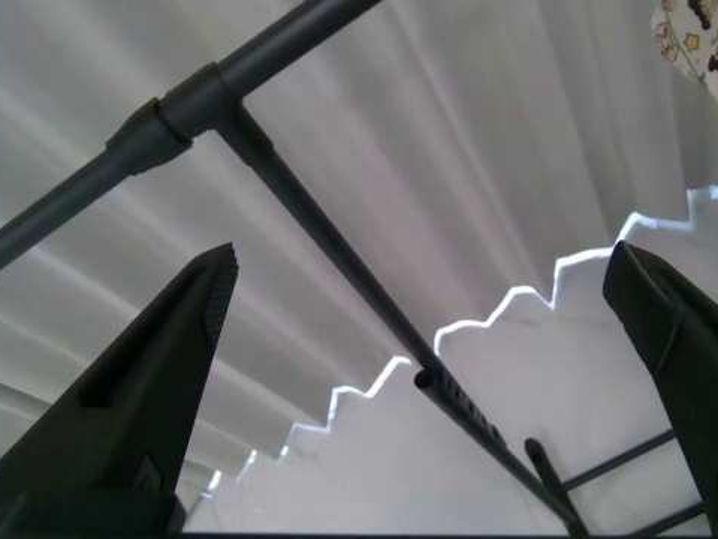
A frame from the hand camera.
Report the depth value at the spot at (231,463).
The z-distance from the camera to the spot at (231,463) is 142.8 centimeters.

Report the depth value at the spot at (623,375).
The z-distance from the camera to the spot at (623,375) is 108.2 centimeters.

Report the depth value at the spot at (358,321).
The z-distance from the camera to the spot at (358,321) is 126.8 centimeters.

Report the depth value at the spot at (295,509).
The z-distance from the camera to the spot at (295,509) is 129.6 centimeters.

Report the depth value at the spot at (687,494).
The z-distance from the camera to the spot at (687,494) is 89.2 centimeters.

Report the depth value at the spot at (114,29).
The z-distance from the camera to the spot at (114,29) is 72.6 centimeters.

